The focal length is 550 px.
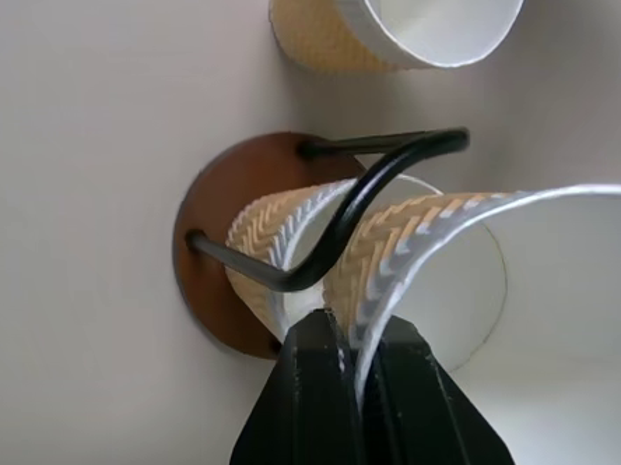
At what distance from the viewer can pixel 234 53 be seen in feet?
0.84

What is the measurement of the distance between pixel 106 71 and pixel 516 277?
183 millimetres

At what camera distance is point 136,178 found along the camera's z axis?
240 mm

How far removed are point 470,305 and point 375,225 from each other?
0.170ft

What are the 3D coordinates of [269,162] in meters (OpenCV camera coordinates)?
(-0.020, -0.033, 0.264)

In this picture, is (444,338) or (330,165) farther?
(330,165)

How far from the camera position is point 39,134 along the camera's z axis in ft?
0.73

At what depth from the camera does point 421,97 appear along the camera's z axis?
0.29 metres

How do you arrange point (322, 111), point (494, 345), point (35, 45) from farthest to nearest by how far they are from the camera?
1. point (322, 111)
2. point (35, 45)
3. point (494, 345)

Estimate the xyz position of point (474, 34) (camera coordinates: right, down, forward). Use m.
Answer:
(0.062, -0.075, 0.216)

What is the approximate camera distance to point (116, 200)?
0.780 ft

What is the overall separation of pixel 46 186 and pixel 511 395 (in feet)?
0.63

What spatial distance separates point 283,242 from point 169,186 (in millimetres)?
76

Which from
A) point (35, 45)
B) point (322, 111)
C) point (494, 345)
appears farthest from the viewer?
point (322, 111)

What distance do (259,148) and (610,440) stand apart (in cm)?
18.9

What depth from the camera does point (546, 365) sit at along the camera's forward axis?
0.444 feet

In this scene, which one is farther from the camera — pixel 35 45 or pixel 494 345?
pixel 35 45

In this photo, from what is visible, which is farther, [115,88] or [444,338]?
[115,88]

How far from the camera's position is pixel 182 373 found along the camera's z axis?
0.26 metres

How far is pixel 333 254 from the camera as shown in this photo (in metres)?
0.12

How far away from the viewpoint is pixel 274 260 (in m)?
0.20

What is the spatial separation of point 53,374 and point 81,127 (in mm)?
108

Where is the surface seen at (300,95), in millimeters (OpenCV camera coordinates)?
(-5, -66, 271)
